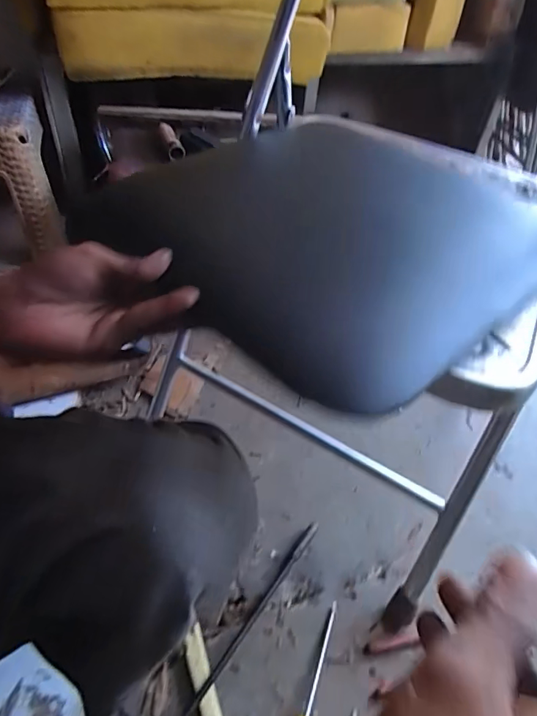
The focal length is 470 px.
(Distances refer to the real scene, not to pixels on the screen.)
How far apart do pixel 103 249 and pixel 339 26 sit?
0.927 metres

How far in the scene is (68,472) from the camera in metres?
0.319

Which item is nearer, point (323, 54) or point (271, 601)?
point (271, 601)

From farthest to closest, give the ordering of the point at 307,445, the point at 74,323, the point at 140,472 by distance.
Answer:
the point at 307,445 > the point at 74,323 > the point at 140,472

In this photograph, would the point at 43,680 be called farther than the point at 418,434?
No

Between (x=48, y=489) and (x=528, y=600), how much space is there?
27.0cm

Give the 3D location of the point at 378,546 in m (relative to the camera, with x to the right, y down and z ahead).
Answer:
(0.148, 0.243, 0.680)

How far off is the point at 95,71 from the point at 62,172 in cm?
25.4

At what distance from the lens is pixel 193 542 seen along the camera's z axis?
27.7 cm

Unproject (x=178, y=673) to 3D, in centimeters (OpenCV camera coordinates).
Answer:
(-10.0, 33.9, 58.5)

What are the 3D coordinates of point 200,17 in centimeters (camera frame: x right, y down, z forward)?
(-12.7, -63.7, 78.4)

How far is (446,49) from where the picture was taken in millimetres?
1076

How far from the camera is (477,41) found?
3.444 feet

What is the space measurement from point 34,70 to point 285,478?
0.873m

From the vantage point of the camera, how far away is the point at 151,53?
2.643 ft

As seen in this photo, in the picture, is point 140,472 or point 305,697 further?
point 305,697

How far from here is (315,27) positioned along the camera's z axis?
0.863 m

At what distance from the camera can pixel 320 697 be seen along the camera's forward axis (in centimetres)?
58.8

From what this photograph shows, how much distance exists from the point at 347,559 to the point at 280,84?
2.088ft

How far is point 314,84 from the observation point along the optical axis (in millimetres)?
944

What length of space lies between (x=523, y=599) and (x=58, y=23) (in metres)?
0.990

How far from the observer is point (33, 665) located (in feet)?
1.864

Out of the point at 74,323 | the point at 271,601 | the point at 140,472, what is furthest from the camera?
the point at 271,601
